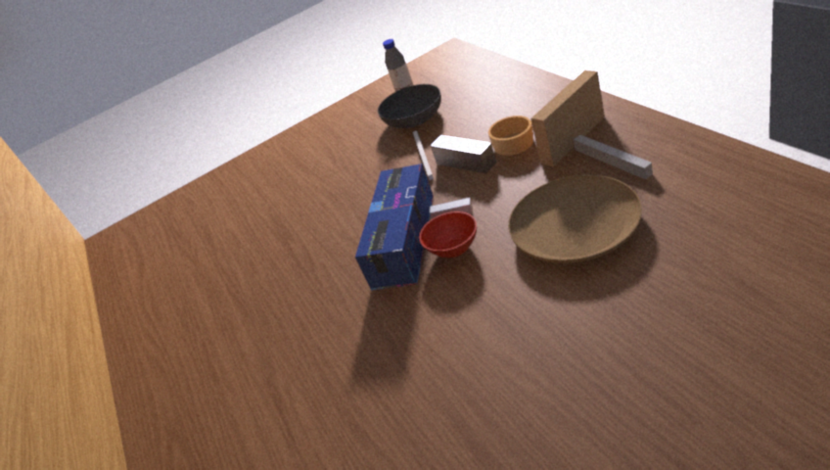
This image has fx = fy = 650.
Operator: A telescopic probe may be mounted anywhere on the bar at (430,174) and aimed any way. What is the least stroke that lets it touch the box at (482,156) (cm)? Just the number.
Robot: 1.6
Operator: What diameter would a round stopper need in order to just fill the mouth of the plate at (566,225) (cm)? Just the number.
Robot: 21.2
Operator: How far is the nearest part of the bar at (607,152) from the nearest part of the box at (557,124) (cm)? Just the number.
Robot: 0.9
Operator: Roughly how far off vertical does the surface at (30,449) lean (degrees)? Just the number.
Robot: 0
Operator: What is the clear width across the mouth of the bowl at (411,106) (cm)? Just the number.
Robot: 15.4
